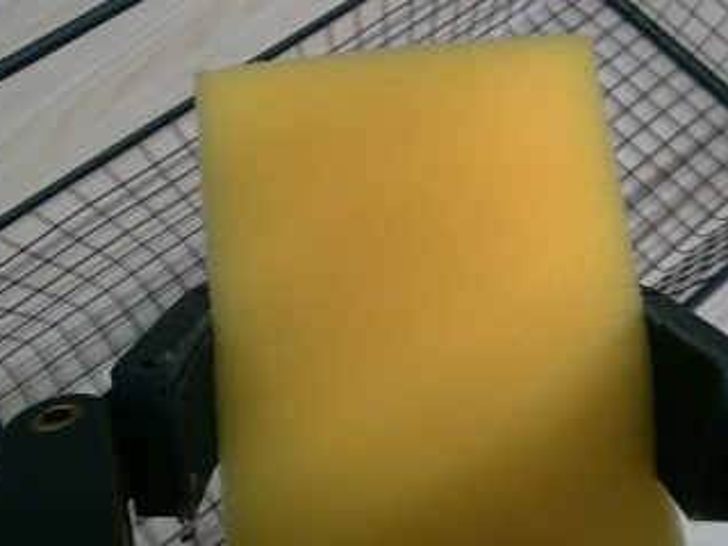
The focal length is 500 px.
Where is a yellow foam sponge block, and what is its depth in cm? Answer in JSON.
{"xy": [433, 369], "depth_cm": 7.6}
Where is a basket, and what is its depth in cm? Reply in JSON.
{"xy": [21, 312], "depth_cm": 21.7}
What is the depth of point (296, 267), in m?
0.08
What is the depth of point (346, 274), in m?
0.08
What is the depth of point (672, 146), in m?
0.24
